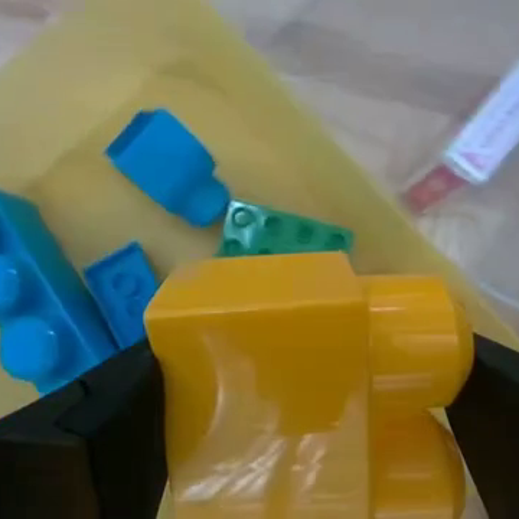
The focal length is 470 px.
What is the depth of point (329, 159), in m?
0.237
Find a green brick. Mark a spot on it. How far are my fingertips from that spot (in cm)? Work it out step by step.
Where the fingertips would meet: at (315, 342), depth ≈ 10.9 cm
Green brick: at (264, 231), depth ≈ 23.3 cm
Ahead = object depth − fingertip depth = 23.3 − 10.9 = 12.4 cm
Right of the fingertips ≈ -1.3 cm
Down from the fingertips ≈ -3.4 cm
Distance = √(ahead² + right² + down²) = √(12.4² + (-1.3)² + (-3.4)²) = 12.9 cm
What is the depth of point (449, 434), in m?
0.093
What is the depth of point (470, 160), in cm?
18.4
